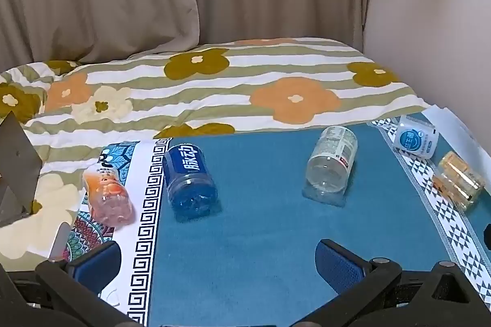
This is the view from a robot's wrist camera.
Can you estimate how wide the blue label @ (186, 157) actually is? -> 1.7 inches.
How far do you reckon the blue label @ (186, 157) is from the flowered bedspread @ (283, 83)? -> 27.5 inches.
Please report the distance between the lens and the flowered bedspread @ (283, 83). -> 38.5 inches.
